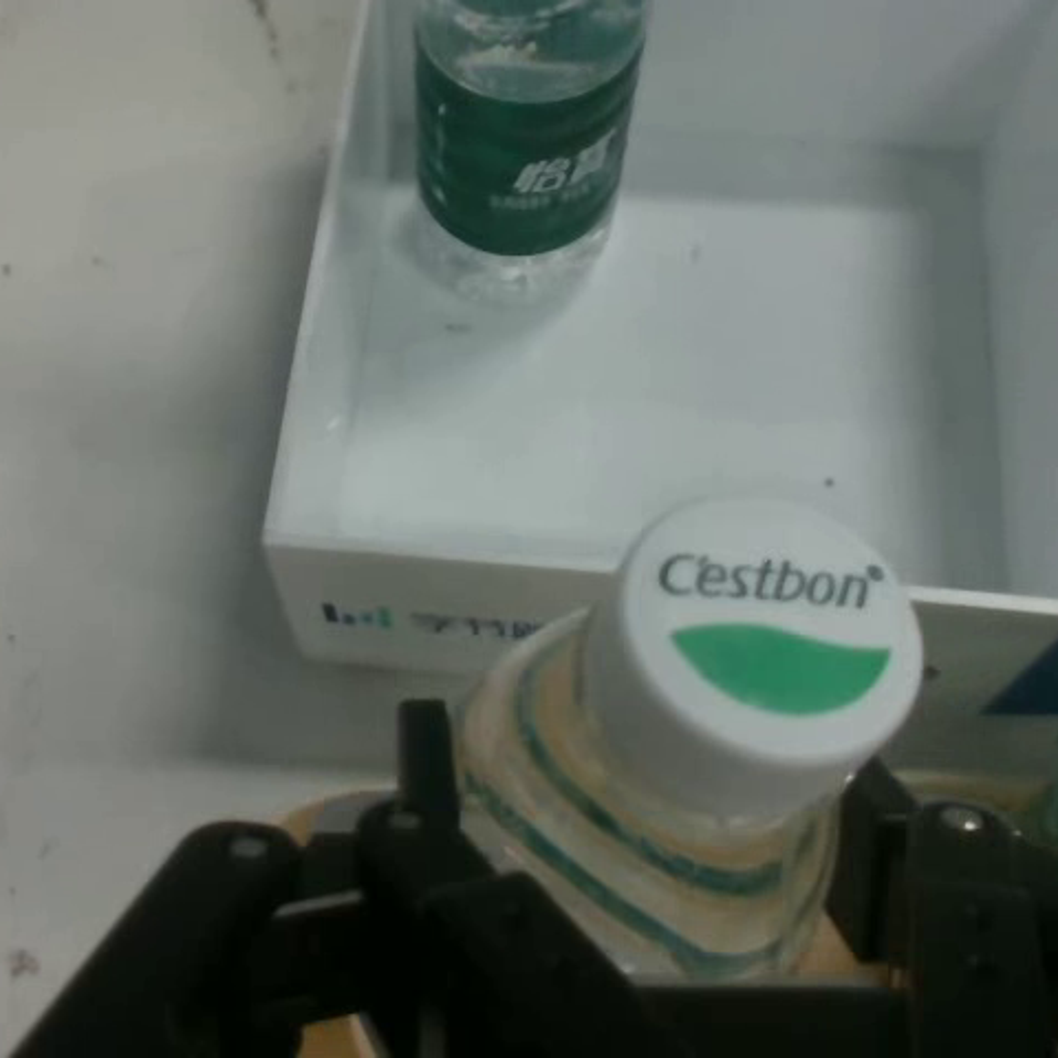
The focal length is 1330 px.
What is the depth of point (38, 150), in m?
0.445
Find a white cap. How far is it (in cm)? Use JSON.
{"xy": [754, 651], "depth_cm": 13.6}
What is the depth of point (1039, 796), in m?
0.336
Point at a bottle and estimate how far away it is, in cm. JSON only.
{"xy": [523, 82], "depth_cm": 32.1}
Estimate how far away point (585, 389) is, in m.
0.395
